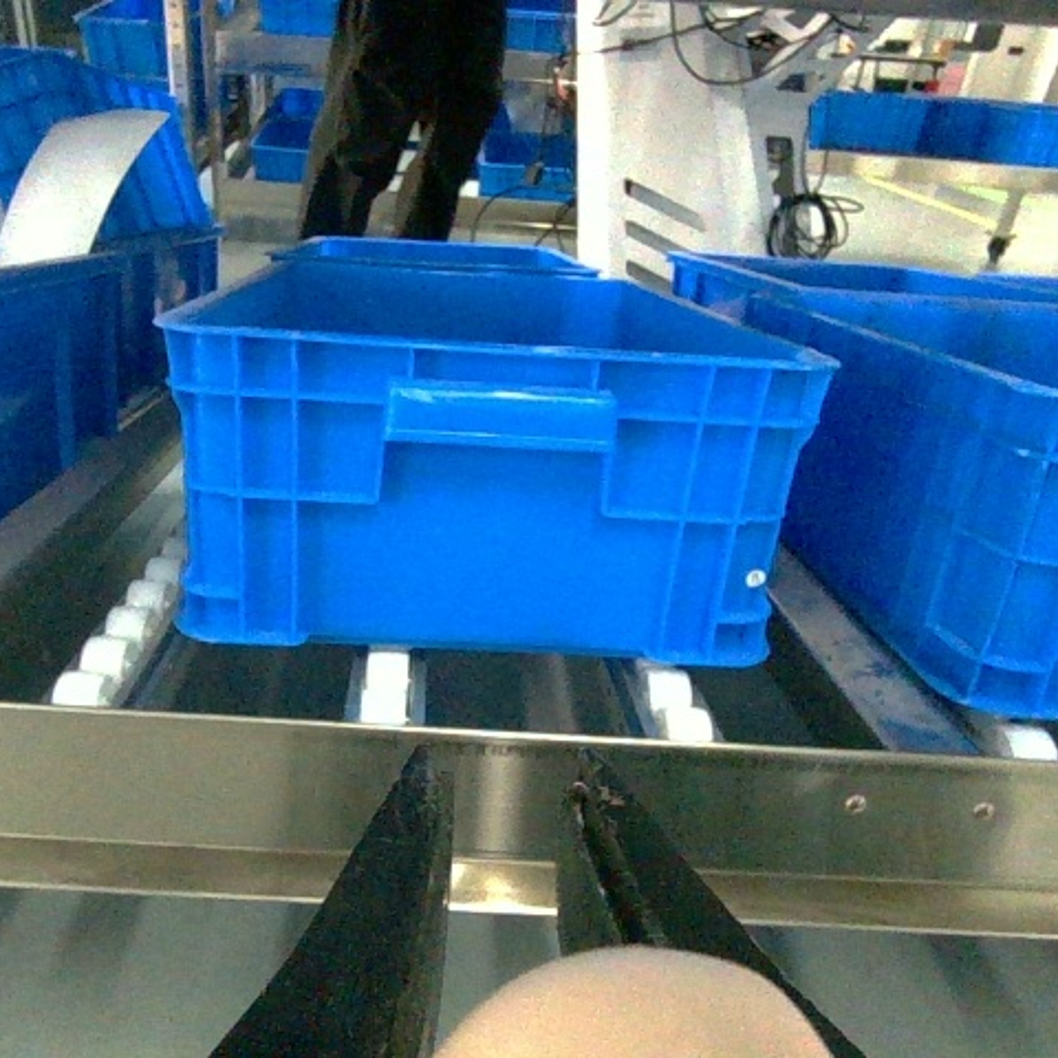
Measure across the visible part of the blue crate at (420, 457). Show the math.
Actual span ≈ 28.8 cm
Opposite edges: (187, 447), (790, 475)
Span in the image = sqrt((790 - 187)^2 + (475 - 447)^2) = 604 px
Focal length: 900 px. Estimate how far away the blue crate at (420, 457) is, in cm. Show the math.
Depth = focal length * actual span / span in the image = 900 * 28.8 / 604 = 42.9 cm
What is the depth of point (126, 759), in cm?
37.5
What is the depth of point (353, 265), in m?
0.80
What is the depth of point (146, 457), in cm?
72.6
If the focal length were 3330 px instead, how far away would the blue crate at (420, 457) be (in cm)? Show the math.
Depth = focal length * actual span / span in the image = 3330 * 28.8 / 604 = 158.8 cm
